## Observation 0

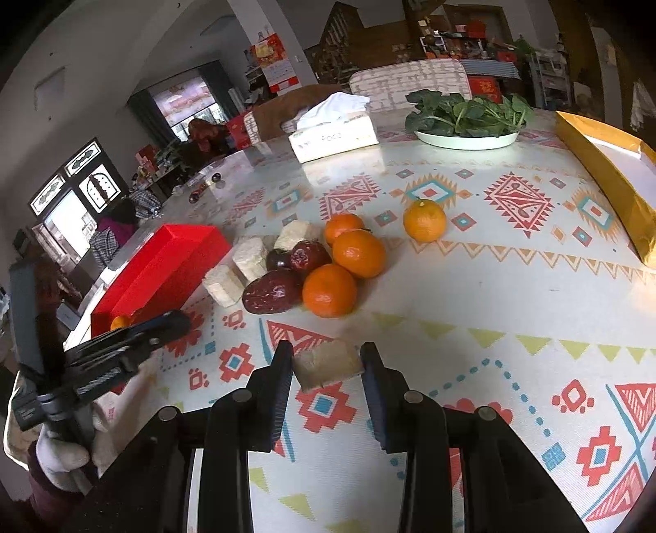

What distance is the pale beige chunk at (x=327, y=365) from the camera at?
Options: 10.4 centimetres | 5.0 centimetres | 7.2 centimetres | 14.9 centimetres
10.4 centimetres
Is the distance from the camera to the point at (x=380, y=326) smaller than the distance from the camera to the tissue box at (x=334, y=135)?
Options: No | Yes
Yes
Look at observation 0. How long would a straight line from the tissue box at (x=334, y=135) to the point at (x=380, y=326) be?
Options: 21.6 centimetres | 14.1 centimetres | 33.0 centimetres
33.0 centimetres
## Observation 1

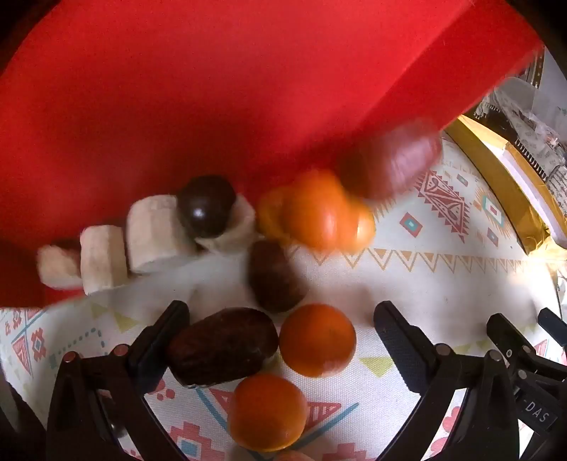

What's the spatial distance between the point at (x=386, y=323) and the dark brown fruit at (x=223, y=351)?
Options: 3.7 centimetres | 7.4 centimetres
7.4 centimetres
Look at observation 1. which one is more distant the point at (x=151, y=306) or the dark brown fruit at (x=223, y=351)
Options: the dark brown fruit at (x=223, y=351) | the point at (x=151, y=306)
the point at (x=151, y=306)
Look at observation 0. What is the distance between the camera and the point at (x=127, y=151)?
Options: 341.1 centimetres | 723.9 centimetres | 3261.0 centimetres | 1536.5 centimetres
341.1 centimetres
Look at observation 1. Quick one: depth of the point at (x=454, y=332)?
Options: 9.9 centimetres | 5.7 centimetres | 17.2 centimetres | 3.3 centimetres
9.9 centimetres
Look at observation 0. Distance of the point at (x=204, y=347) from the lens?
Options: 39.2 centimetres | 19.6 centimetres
19.6 centimetres
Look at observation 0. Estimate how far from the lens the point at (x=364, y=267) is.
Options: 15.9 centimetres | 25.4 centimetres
15.9 centimetres
